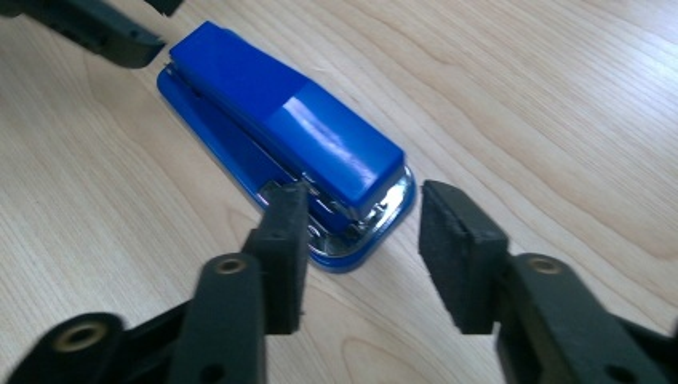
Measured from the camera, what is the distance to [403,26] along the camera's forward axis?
18.5cm

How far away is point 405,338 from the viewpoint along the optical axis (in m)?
0.14

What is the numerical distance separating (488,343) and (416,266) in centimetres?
4.0

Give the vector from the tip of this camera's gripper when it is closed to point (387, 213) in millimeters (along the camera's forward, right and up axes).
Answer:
(21, 10, -2)

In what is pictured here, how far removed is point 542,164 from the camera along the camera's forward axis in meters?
0.16

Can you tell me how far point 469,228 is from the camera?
7.4 centimetres

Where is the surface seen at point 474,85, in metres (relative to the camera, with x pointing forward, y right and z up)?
(0.172, 0.067, 0.053)

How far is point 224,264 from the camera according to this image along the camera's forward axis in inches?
2.71

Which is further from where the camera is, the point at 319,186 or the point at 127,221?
the point at 127,221

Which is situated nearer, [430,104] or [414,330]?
[414,330]

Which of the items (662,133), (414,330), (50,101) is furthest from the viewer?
(50,101)

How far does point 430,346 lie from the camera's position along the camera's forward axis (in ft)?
0.45

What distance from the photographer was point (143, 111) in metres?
0.18

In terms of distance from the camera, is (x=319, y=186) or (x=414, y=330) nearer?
(x=319, y=186)

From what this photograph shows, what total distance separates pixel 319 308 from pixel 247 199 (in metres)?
0.06

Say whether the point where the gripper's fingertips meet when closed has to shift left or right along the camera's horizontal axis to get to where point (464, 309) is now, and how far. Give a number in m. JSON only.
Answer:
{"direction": "right", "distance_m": 0.019}

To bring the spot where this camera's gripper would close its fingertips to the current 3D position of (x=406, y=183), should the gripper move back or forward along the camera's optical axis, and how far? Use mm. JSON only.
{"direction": "forward", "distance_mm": 32}

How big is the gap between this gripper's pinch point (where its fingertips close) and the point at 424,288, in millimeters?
54

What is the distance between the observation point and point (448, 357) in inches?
5.37

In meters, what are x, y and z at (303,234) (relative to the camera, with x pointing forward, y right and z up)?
(0.083, -0.008, -0.010)

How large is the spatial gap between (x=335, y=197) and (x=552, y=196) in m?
0.12

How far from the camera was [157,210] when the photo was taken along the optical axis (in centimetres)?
16.0

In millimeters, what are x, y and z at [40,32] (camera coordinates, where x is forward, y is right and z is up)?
(196, -168, 90)

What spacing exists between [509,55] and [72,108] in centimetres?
22.7

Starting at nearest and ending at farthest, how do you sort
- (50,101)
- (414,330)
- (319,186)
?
(319,186) → (414,330) → (50,101)

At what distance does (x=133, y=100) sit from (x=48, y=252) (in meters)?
0.08

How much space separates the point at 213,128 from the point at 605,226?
17.7 cm
